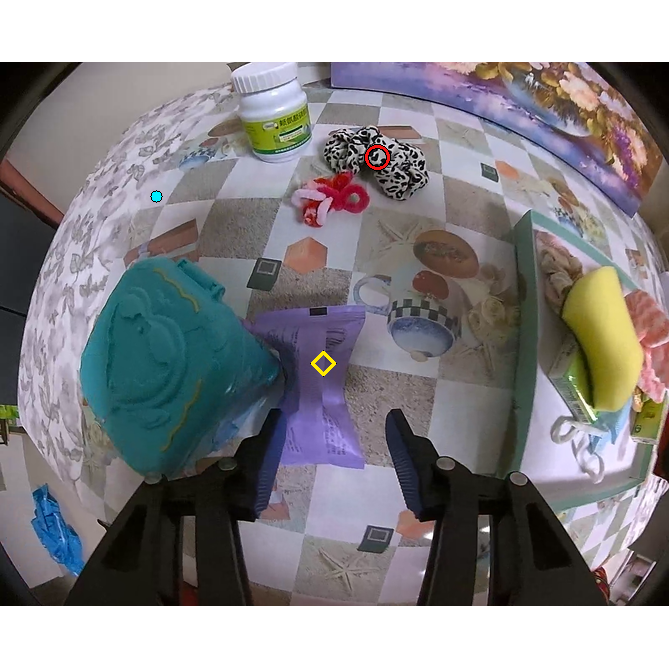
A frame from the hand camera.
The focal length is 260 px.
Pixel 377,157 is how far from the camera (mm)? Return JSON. {"value_mm": 153}
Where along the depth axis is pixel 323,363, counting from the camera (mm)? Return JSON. {"value_mm": 123}
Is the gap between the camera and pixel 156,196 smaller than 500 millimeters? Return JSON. {"value": true}
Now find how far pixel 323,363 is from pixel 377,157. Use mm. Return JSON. {"value_mm": 161}
